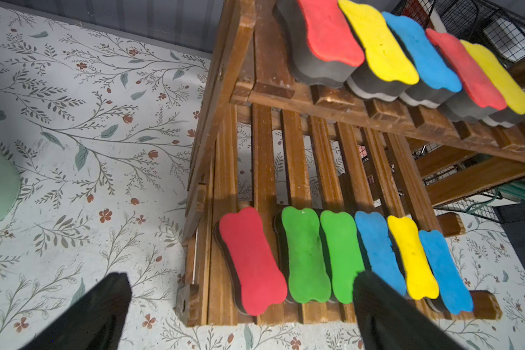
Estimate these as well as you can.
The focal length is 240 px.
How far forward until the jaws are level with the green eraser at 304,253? 7.7 cm.
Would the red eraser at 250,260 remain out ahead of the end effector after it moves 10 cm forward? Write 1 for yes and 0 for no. 0
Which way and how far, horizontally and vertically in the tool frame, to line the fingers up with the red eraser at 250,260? In the gripper's own frame, pointing the fingers straight at the red eraser at 250,260 calls for a shift of 1.0 cm to the right and 6.5 cm down.
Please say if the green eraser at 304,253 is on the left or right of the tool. right
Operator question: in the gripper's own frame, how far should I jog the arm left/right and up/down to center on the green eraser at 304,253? It's 5.5 cm to the right and 7.3 cm down in the gripper's frame.
